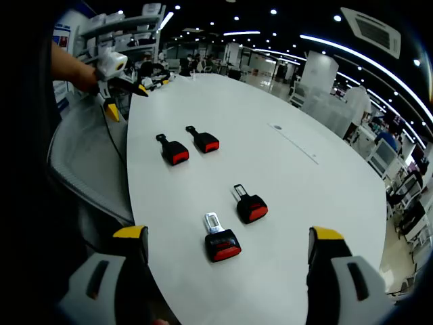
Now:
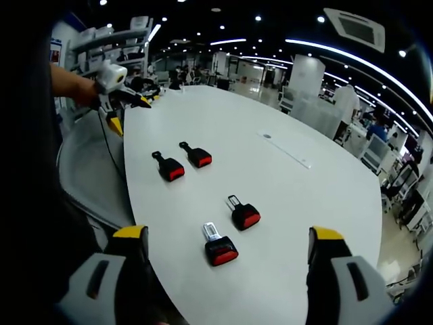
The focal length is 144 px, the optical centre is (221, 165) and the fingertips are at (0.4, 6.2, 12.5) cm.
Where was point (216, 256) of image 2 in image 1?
[217, 251]
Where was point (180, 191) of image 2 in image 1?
[183, 176]
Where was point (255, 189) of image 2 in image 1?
[262, 179]
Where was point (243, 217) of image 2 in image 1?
[249, 209]
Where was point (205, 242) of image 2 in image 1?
[205, 235]
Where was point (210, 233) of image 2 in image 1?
[211, 225]
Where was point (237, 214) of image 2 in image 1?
[242, 206]
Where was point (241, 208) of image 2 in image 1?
[247, 199]
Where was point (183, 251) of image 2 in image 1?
[182, 244]
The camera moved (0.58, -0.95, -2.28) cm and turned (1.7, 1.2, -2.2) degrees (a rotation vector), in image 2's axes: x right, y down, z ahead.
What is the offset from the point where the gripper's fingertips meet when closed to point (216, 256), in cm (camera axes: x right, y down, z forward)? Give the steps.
In image 1: (217, 251)
Lens distortion: too large to triangulate
Estimated depth ≈ 20.7 cm
Right of the camera ≈ -0.7 cm
Down from the camera ≈ 15.3 cm
From the fingertips = (right, down, depth) - fingertips = (-0.7, 15.3, 20.7) - (0.4, 6.2, 12.5) = (-1.1, 9.1, 8.2) cm
Between the fingers? no
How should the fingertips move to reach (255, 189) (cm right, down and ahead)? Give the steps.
In image 1: (262, 179)
Lens distortion: small
With the camera's turn undone = (262, 179) rotated by (-1.7, -1.2, 2.2) degrees = (258, 185)
Disparity in y = 185 - 189 = -4 px, too small to triangulate
Estimated depth ≈ 37.8 cm
Right of the camera ≈ 9.2 cm
Down from the camera ≈ 6.3 cm
From the fingertips = (right, down, depth) - fingertips = (9.2, 6.3, 37.8) - (0.4, 6.2, 12.5) = (8.8, 0.1, 25.3) cm
Between the fingers? no
